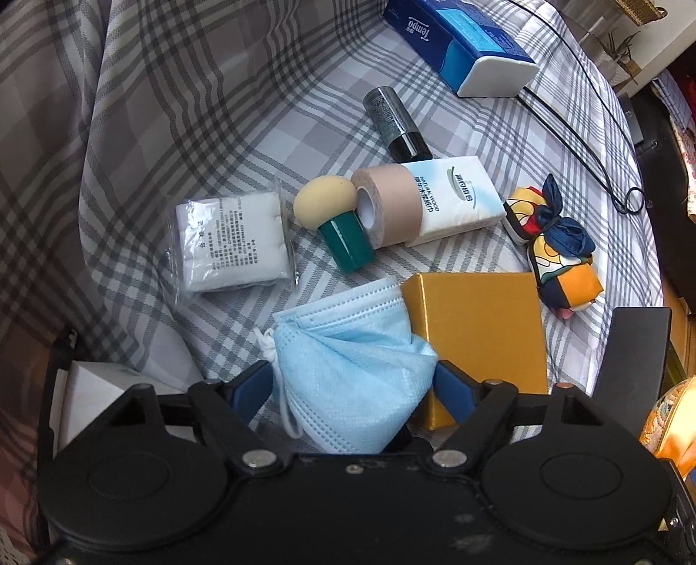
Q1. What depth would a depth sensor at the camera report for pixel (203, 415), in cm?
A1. 7.5 cm

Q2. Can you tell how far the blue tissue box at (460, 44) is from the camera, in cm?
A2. 21.8 cm

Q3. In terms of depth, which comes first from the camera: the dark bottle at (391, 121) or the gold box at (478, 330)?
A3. the gold box

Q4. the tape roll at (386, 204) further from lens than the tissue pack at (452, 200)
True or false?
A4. false

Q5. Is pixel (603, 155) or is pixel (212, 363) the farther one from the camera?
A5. pixel (603, 155)

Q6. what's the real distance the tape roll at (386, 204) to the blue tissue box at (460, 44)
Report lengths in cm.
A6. 19.8 cm

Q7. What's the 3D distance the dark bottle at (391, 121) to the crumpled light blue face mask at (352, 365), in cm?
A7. 16.5 cm

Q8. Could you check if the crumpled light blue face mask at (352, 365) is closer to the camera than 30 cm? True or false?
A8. true

